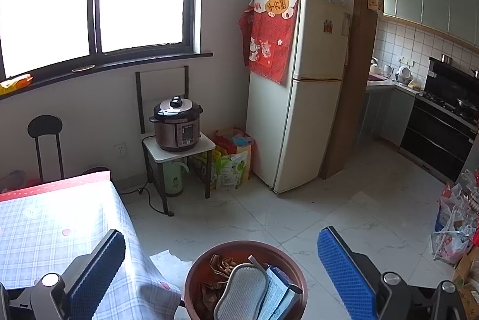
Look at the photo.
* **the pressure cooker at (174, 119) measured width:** 288 mm
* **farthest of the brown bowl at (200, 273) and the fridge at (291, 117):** the fridge
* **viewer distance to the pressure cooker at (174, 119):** 1260 mm
